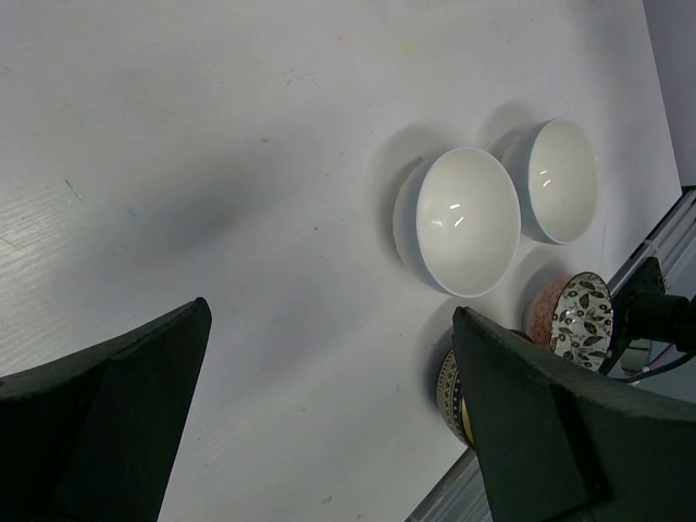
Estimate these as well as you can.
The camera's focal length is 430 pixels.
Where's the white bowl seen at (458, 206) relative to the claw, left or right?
Horizontally, the white bowl seen at (458, 206) is offset from the gripper to the right.
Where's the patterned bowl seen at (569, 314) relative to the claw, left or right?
Horizontally, the patterned bowl seen at (569, 314) is offset from the gripper to the right.
